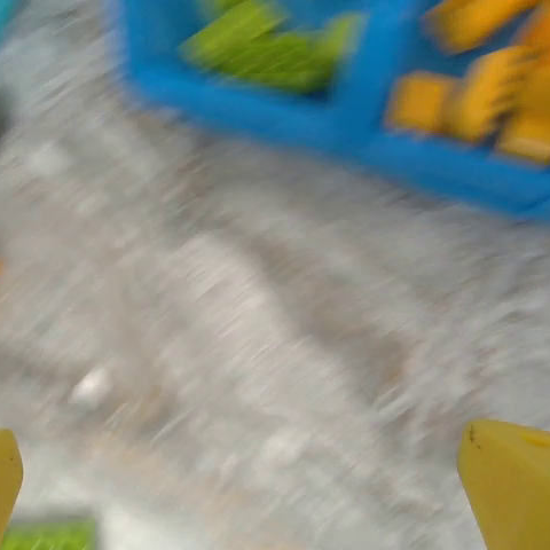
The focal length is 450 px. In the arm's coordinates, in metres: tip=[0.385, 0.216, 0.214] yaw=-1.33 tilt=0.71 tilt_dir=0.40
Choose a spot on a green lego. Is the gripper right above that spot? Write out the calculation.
Green lego: at (65, 533)
Going straight down, the gripper lands at: (283, 410)
Offset right in the image ≈ -0.140 m
Offset up in the image ≈ -0.073 m
Image right, in the arm's axes = (cos(yaw), sin(yaw)) = (cos(-1.33), sin(-1.33)) = (0.238, -0.971)
Image up, in the arm's axes = (-sin(yaw), cos(yaw)) = (0.971, 0.238)
Move = offset right * image right + offset up * image up = -0.140 * (0.238, -0.971) + (-0.073) * (0.971, 0.238) = (-0.104, 0.119) m
Goal = tip + move = (0.385, 0.216) + (-0.104, 0.119) = (0.281, 0.335) m
Distance to move = sqrt((-0.104)^2 + 0.119^2) = 0.158 m
Lined up (within 0.02 m)? 0.158 >= 0.02, so no
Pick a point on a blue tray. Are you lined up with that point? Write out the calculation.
Blue tray: at (338, 125)
Going straight down, the gripper lands at: (283, 410)
Offset right in the image ≈ 0.043 m
Offset up in the image ≈ 0.156 m
Image right, in the arm's axes = (cos(yaw), sin(yaw)) = (cos(-1.33), sin(-1.33)) = (0.238, -0.971)
Image up, in the arm's axes = (-sin(yaw), cos(yaw)) = (0.971, 0.238)
Move = offset right * image right + offset up * image up = 0.043 * (0.238, -0.971) + 0.156 * (0.971, 0.238) = (0.162, -0.005) m
Goal = tip + move = (0.385, 0.216) + (0.162, -0.005) = (0.547, 0.211) m
Distance to move = sqrt(0.162^2 + (-0.005)^2) = 0.162 m
Lined up (within 0.02 m)? 0.162 >= 0.02, so no
